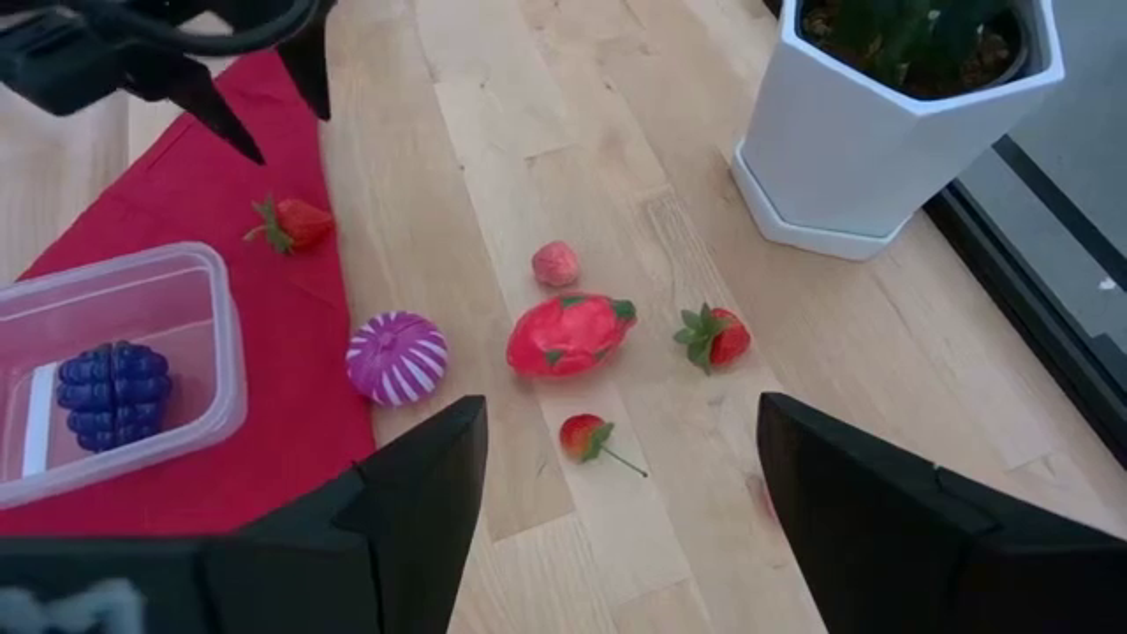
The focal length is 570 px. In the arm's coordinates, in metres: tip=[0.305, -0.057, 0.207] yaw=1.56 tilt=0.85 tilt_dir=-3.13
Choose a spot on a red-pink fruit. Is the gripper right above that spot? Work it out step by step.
Red-pink fruit: at (567, 335)
Where the gripper would land: (598, 551)
Gap right in the picture ≈ -0.015 m
Gap up in the picture ≈ 0.107 m
Picture right, in the arm's axes = (cos(yaw), sin(yaw)) = (cos(1.56), sin(1.56)) = (0.011, 1.000)
Picture up, in the arm's axes = (-sin(yaw), cos(yaw)) = (-1.000, 0.011)
Move = gap right · picture right + gap up · picture up = -0.015 · (0.011, 1.000) + 0.107 · (-1.000, 0.011) = (-0.107, -0.014) m
Goal = tip + move = (0.305, -0.057) + (-0.107, -0.014) = (0.198, -0.071) m
Length of the move = √((-0.107)² + (-0.014)²) = 0.108 m
Lined up (within 0.02 m)? 0.108 ≥ 0.02, so no
